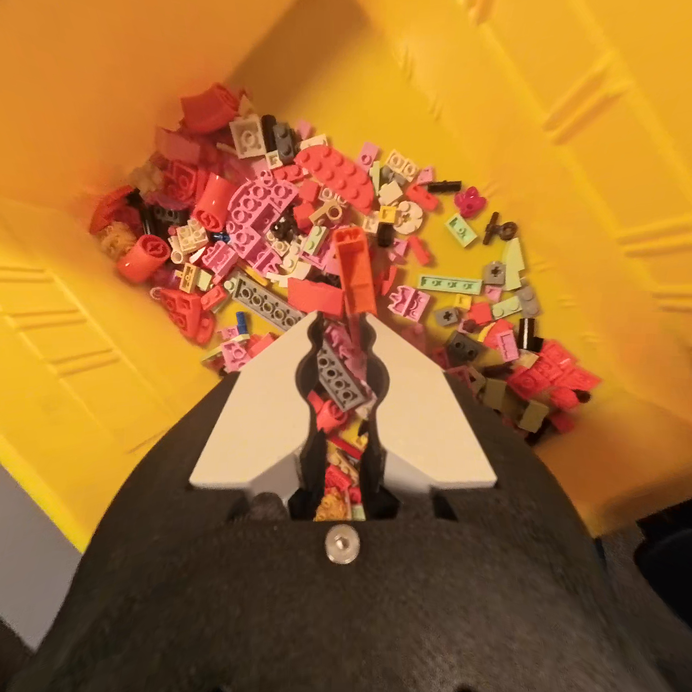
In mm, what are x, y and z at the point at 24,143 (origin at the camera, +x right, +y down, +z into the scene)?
(-138, -87, 125)

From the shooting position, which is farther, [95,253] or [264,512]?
[95,253]

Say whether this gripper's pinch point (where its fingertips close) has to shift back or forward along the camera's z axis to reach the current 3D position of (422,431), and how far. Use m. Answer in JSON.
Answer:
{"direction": "back", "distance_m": 0.076}

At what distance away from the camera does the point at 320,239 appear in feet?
0.50

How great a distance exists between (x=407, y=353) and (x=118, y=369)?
0.13 m

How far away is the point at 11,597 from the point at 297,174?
0.44 meters

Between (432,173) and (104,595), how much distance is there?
185 millimetres

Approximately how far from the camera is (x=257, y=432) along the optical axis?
75 mm

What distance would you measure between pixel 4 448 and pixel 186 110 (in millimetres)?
165

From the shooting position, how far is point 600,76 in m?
0.08

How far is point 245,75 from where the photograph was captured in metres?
0.15

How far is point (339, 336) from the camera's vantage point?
0.527 feet

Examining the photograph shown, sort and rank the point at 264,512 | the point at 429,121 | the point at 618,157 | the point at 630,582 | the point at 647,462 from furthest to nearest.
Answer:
1. the point at 630,582
2. the point at 429,121
3. the point at 647,462
4. the point at 618,157
5. the point at 264,512

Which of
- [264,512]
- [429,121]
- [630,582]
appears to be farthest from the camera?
[630,582]

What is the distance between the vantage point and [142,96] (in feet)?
0.45

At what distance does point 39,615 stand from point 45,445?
0.32 m

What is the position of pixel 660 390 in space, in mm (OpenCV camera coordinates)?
(143, 20, 132)

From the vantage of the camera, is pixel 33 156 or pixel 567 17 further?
pixel 33 156

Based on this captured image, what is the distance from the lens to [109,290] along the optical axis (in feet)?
0.51

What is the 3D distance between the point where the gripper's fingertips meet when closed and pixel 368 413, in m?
0.06

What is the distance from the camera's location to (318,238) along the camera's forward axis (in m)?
0.15

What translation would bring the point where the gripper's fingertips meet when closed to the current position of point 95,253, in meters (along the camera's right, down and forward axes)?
(-0.139, -0.036, 0.008)

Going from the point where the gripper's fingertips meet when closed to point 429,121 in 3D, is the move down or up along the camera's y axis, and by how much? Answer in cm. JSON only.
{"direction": "up", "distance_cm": 9.7}

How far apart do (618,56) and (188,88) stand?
173 mm

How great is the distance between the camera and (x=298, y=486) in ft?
0.24

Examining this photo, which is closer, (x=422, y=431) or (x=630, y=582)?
(x=422, y=431)

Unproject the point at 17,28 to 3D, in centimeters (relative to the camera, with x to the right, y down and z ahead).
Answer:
(-11.1, -10.7, 9.8)
